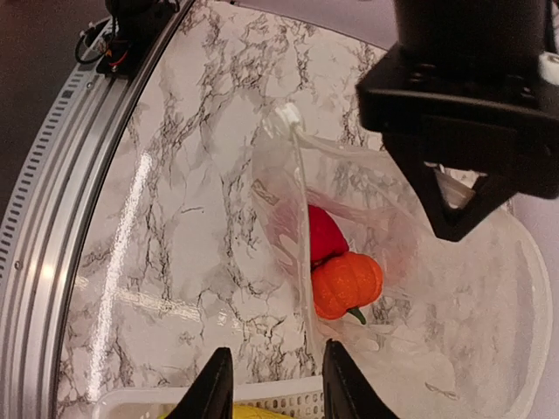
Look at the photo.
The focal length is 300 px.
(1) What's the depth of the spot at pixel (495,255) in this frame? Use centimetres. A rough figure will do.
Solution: 43
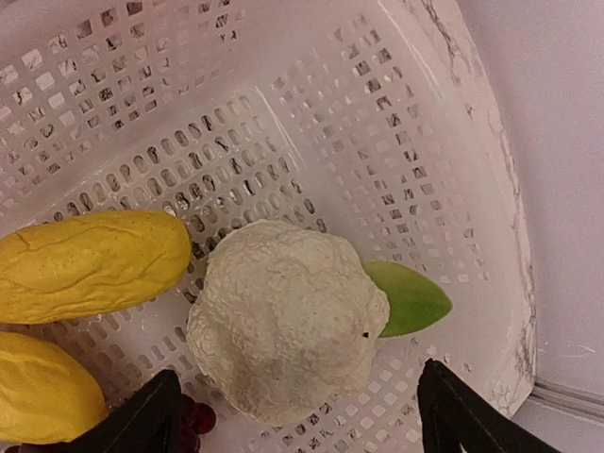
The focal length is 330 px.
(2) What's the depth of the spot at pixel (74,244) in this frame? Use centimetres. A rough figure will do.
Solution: 11
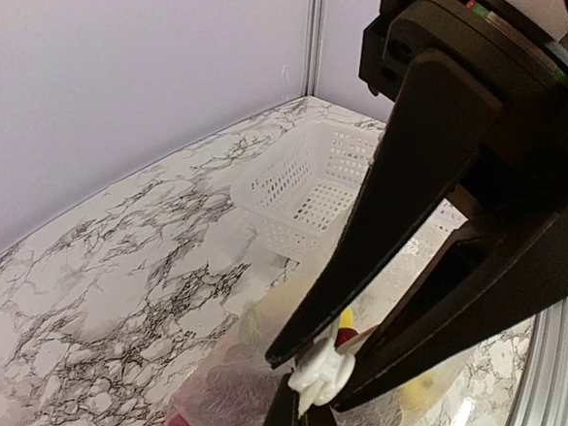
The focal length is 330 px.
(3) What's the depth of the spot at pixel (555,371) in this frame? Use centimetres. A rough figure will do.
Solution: 29
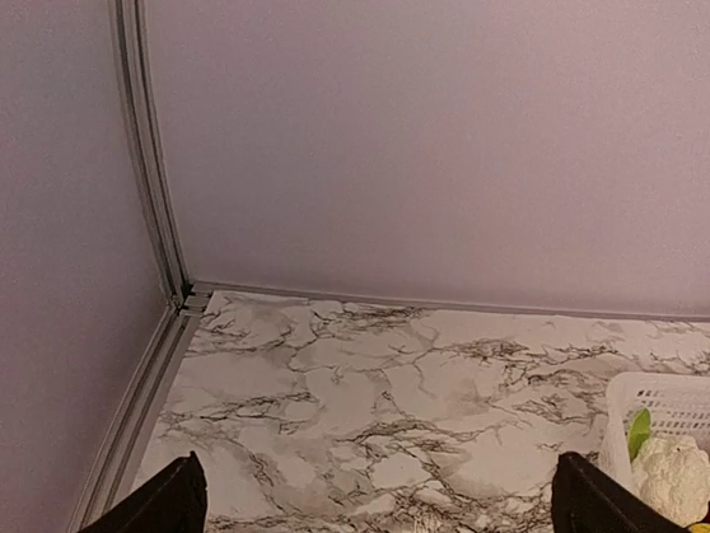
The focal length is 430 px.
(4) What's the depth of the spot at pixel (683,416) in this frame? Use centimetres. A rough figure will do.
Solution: 36
